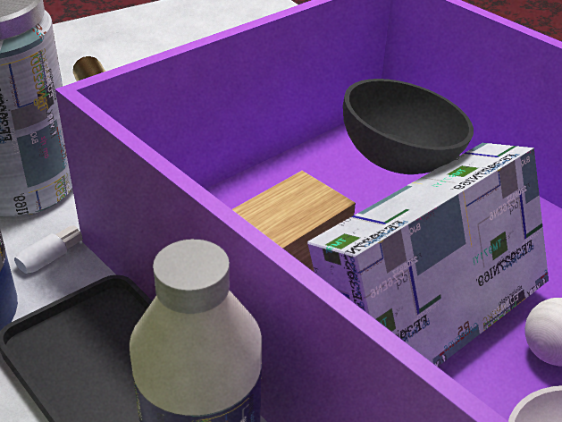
Operator: If I'm looking through this camera, how far away is the jar located at (10, 88) in meters?
Robot: roughly 0.499 meters
Operator: What's the depth to the bowl located at (404, 122) in meters?
Robot: roughly 0.525 meters
Operator: does the camera sit more than 1 meter from the plug located at (47, 249)
Robot: no
Operator: How far away does the point at (182, 294) sit from the point where this was shot in meters?
Robot: roughly 0.302 meters
Operator: Not the pixel distance, the real one: how far is the plug located at (47, 249) from the point at (266, 151) in meters?
Robot: roughly 0.189 meters
Operator: At what distance from the camera does the point at (62, 72) appear in meters?
Robot: roughly 0.732 meters
